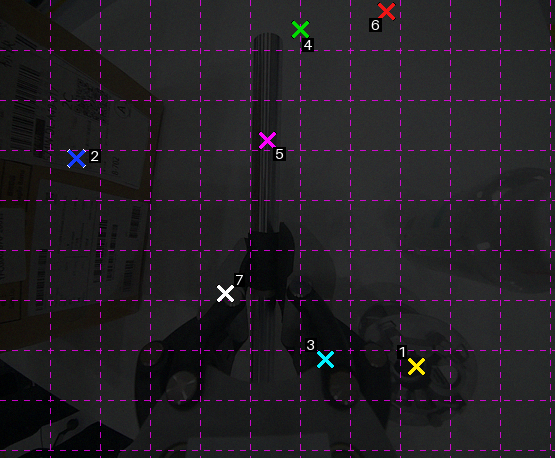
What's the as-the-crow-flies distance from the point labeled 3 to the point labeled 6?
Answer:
About 25.6 cm.
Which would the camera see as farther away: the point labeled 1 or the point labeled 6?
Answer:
That would be the point labeled 6.
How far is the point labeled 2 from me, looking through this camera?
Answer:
It's 16.3 cm away.
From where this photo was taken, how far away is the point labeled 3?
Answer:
About 6.3 cm.
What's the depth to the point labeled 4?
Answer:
Around 19.2 cm.
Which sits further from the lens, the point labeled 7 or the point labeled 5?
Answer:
It's the point labeled 5.
